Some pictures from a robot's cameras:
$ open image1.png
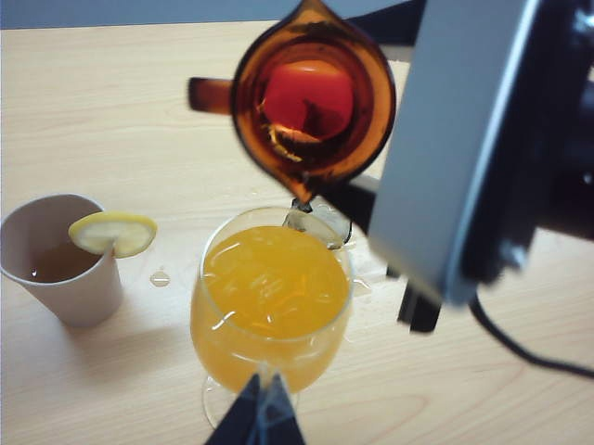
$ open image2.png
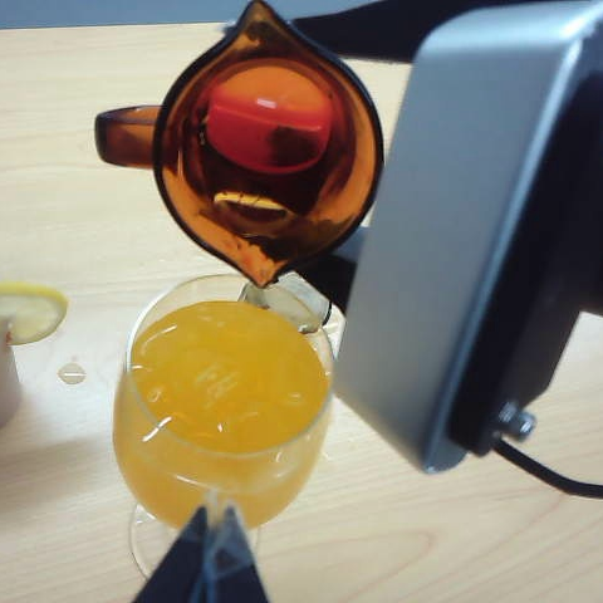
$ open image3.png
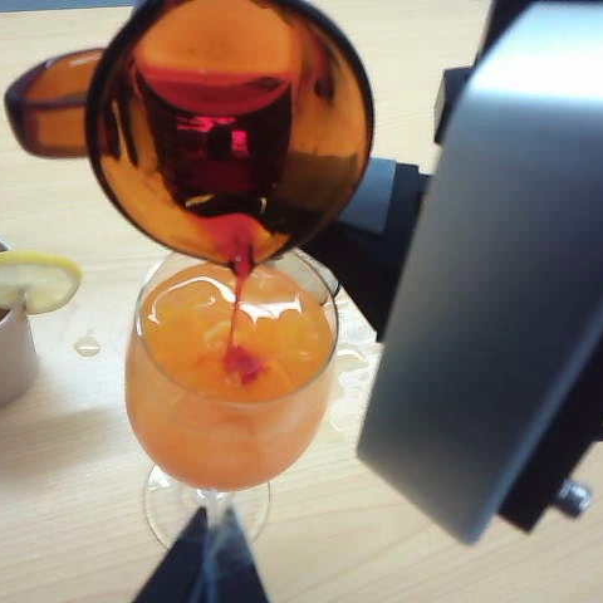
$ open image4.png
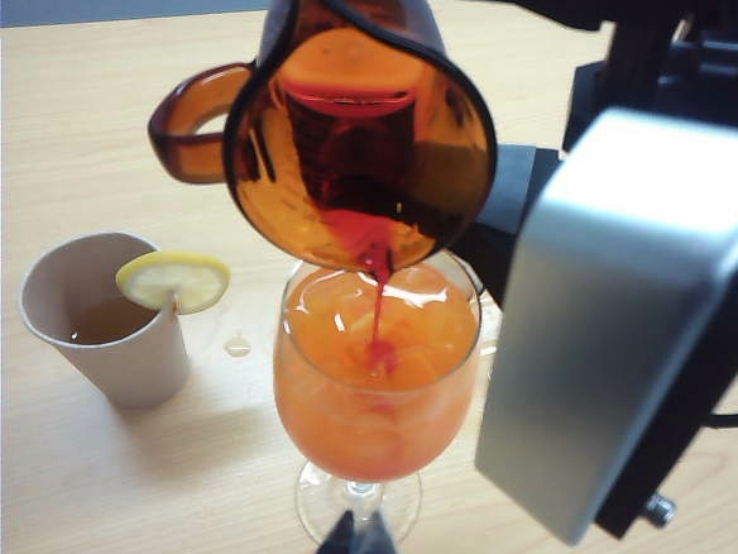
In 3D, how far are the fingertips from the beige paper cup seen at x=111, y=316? 31.3 cm.
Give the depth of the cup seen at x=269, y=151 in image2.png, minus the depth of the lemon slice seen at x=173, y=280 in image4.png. -14.2 cm.
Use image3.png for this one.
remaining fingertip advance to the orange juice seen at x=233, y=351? 8.6 cm.
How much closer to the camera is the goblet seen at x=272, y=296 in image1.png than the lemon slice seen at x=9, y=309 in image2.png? 10.1 cm.
